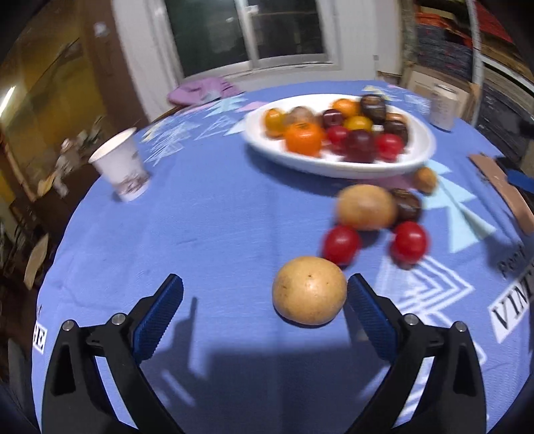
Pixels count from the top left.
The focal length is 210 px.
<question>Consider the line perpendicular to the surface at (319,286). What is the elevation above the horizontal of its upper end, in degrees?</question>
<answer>around 71 degrees</answer>
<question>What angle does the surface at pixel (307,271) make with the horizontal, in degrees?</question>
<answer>around 5 degrees</answer>
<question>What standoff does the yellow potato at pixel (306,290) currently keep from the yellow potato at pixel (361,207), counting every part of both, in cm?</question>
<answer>around 3.3cm</answer>
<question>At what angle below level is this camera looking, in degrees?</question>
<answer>around 46 degrees</answer>
